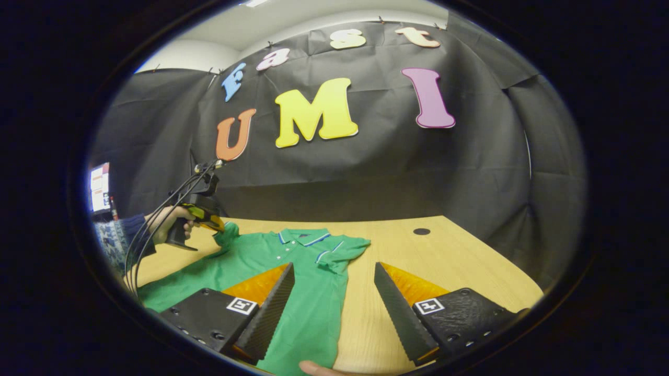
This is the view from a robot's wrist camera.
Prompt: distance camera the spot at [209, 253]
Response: I'd estimate 0.366 meters.

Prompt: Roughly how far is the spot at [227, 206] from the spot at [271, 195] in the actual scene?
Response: Close to 0.328 meters.

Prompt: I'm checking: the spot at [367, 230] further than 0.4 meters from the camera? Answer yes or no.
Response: yes

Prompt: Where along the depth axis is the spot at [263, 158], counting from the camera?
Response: The camera is 0.659 meters from the spot at [263, 158].

